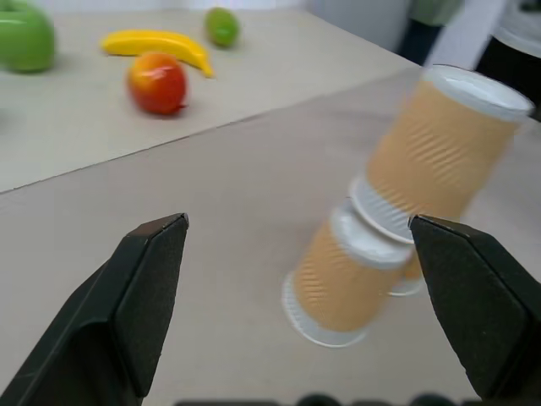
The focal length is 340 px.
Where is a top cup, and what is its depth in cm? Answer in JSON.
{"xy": [439, 148], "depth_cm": 16.1}
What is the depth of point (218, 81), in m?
0.482
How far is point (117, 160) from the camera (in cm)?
31.7
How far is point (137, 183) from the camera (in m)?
0.301
